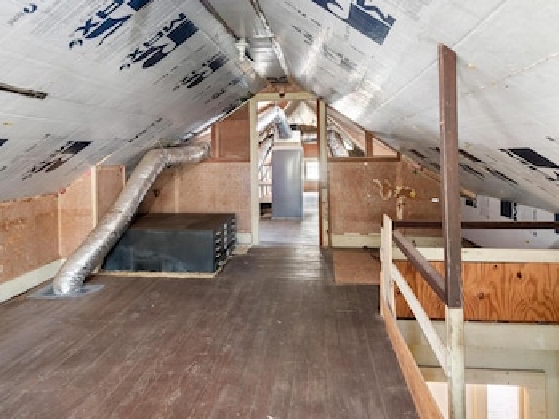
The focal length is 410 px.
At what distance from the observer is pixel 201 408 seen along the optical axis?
251 centimetres

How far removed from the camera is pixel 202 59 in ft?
12.3

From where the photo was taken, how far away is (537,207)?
3.88 metres

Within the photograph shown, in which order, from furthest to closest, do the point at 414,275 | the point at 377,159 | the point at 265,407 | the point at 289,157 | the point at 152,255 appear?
the point at 289,157, the point at 377,159, the point at 152,255, the point at 414,275, the point at 265,407

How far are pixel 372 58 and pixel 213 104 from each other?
343 cm

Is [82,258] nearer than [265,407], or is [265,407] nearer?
[265,407]

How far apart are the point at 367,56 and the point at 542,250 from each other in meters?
2.50

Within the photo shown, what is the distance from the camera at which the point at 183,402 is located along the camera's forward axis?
2575mm

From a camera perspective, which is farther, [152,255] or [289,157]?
[289,157]

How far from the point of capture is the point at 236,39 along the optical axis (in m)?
3.75

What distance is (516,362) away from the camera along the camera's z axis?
400 centimetres

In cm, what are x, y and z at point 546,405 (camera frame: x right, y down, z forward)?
(233, 169, 401)

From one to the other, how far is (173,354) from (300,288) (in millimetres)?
1833

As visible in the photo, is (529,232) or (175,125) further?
(175,125)

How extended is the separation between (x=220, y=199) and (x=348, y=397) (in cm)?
440

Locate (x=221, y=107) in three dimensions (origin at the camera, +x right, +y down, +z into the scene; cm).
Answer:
(-88, -153, 591)

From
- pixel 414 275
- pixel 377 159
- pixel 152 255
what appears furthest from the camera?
pixel 377 159

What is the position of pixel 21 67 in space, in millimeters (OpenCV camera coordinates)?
(-1438, -789, 2109)

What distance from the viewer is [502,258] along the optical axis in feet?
11.8

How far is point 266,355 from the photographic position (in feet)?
10.4

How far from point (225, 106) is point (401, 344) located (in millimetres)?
4211

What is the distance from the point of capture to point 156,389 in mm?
2703

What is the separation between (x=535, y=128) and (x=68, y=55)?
2495mm
